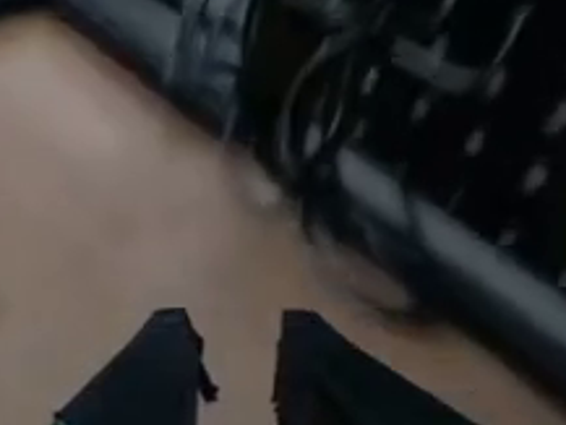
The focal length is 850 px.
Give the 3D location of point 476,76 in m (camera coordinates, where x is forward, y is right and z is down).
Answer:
(0.390, 0.083, -0.060)

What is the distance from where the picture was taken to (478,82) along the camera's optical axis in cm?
39.0

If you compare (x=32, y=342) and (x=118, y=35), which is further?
(x=118, y=35)

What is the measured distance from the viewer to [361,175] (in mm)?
464

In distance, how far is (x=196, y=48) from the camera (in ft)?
1.79

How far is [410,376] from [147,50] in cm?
28.1

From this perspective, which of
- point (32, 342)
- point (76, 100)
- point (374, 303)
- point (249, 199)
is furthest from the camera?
point (76, 100)

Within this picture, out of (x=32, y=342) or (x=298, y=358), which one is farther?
(x=32, y=342)

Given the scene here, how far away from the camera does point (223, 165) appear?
1.677 feet

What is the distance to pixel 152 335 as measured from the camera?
9.3 centimetres

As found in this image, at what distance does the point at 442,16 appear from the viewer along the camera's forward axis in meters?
0.39

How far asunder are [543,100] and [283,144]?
0.12 metres

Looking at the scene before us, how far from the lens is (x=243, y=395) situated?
39.0 cm

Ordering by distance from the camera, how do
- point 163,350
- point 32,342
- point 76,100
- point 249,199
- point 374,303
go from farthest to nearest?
point 76,100 > point 249,199 > point 374,303 > point 32,342 > point 163,350

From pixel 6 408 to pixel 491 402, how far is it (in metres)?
0.22

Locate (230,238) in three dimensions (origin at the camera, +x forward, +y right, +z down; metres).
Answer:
(0.464, -0.030, 0.014)

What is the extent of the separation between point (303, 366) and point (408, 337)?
347 mm

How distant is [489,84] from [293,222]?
13.9 centimetres

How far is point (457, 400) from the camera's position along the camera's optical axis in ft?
1.32

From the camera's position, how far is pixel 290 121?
41.9 centimetres

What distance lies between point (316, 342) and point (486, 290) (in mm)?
345

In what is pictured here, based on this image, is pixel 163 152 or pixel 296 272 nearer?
pixel 296 272

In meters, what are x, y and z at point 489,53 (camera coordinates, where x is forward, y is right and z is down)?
(0.381, 0.086, -0.068)
